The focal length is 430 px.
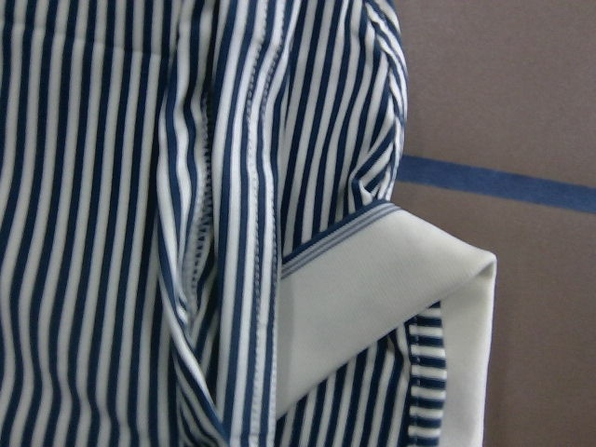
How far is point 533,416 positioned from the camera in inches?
6.21

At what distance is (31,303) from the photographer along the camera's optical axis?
5.31 inches

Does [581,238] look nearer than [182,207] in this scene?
No

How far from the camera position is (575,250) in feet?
0.530

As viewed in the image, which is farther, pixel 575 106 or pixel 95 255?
pixel 575 106

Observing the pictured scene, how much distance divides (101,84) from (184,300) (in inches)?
2.97

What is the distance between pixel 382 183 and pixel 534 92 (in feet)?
0.239

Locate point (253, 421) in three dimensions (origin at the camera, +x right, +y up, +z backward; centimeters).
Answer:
(-1.4, -6.2, -13.4)

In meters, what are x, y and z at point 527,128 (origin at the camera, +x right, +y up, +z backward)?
(0.086, 0.035, -0.161)

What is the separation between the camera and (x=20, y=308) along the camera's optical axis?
0.134 meters

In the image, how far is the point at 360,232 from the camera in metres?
0.142

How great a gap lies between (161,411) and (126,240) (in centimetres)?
5.5

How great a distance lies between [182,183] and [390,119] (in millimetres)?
72

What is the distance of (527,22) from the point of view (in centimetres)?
16.3

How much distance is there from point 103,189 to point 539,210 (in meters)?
0.155

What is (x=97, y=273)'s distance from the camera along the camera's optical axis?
0.451 ft

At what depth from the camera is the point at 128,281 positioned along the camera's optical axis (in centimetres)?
13.8

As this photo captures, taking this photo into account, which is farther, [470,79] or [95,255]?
[470,79]

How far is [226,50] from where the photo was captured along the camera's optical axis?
0.458 ft

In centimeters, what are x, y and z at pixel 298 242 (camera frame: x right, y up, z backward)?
(0.0, -0.7, -14.6)

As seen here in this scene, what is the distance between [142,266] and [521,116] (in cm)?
14.6
